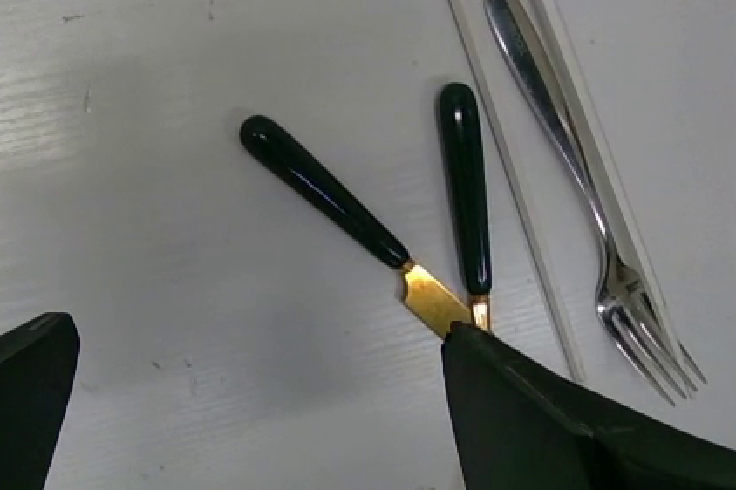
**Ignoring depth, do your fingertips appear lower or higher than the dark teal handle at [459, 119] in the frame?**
The fingertips are lower in the frame.

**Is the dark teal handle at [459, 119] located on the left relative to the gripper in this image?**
no

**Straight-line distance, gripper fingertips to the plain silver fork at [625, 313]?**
22.1 cm in a straight line.

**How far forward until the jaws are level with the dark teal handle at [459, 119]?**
About 12.2 cm.

